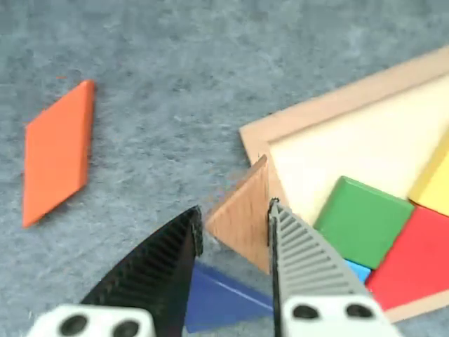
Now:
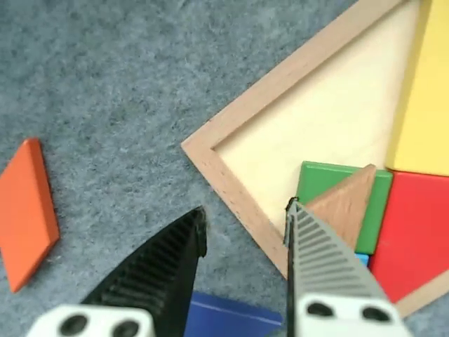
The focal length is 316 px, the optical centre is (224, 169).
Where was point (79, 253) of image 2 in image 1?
[101, 204]
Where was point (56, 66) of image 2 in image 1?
[135, 15]
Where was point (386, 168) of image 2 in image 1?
[408, 200]
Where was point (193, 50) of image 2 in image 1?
[277, 44]
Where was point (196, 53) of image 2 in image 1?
[278, 47]
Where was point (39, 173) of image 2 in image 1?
[88, 117]
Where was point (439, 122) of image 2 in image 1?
out of view
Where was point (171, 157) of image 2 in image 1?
[221, 138]
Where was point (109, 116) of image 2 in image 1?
[174, 81]
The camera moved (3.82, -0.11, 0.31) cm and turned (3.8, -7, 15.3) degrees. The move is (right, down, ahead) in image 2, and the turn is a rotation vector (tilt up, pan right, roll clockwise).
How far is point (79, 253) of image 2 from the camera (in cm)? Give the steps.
In image 1: (101, 204)
Lens distortion: small
With the camera's turn undone = (101, 204) rotated by (-3.8, 7, -15.3) degrees = (158, 249)
Parallax in x = 158 − 79 = 79 px
Pixels from centre = 158 − 224 = -66 px
Depth = (focal length × move right − pixels from centre × move ahead) / parallax = (316 × 3.82 − (-66) × 0.31) / 79 = (1207.12 − (-20.46)) / 79 = 1227.58 / 79 = 15.5 cm
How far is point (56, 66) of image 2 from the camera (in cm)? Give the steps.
In image 1: (135, 15)
Lens distortion: small
With the camera's turn undone = (135, 15) rotated by (-3.8, 7, -15.3) degrees = (145, 66)
Parallax in x = 145 − 56 = 89 px
Pixels from centre = 145 − 224 = -79 px
Depth = (focal length × move right − pixels from centre × move ahead) / parallax = (316 × 3.82 − (-79) × 0.31) / 89 = (1207.12 − (-24.49)) / 89 = 1231.61 / 89 = 13.8 cm
